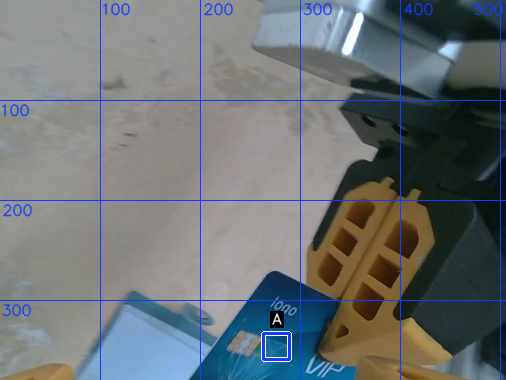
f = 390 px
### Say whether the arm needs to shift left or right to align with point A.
right

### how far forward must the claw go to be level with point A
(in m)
about 0.033 meters

